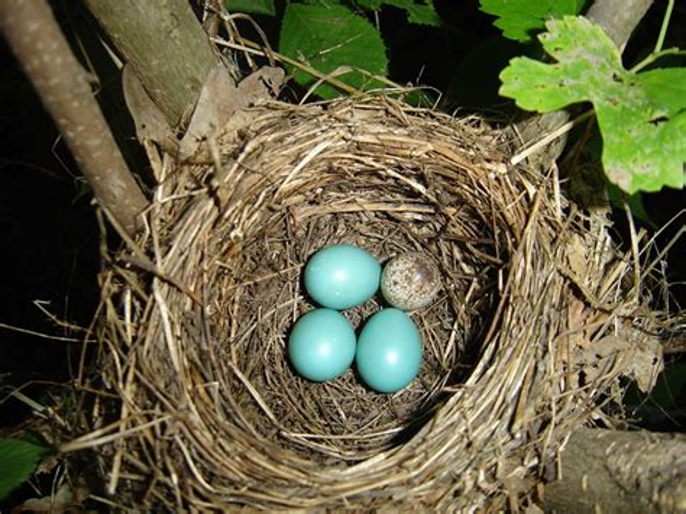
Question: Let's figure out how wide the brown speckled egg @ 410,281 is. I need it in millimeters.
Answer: 17 millimeters.

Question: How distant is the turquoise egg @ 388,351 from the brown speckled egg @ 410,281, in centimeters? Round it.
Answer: 2 centimeters.

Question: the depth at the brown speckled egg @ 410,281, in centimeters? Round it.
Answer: 30 centimeters.

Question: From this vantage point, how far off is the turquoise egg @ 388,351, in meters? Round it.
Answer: 0.30 meters.

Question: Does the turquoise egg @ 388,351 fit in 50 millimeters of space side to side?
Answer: Yes.

